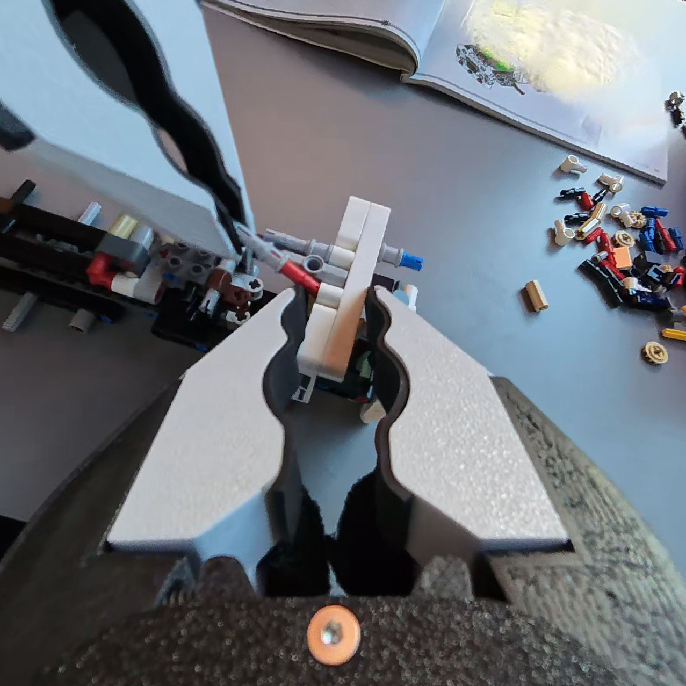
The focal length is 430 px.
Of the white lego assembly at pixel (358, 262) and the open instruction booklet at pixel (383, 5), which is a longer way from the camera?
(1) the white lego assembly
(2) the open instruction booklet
(2) the open instruction booklet
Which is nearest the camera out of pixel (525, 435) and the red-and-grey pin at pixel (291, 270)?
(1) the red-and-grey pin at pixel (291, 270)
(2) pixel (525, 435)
(2) pixel (525, 435)
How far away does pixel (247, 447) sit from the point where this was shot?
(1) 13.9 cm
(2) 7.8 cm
(2) 7.8 cm
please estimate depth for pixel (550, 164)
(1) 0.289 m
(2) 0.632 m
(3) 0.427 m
(1) 0.289 m
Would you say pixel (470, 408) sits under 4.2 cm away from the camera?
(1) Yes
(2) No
(2) No
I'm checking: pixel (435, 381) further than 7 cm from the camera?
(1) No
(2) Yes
(2) Yes
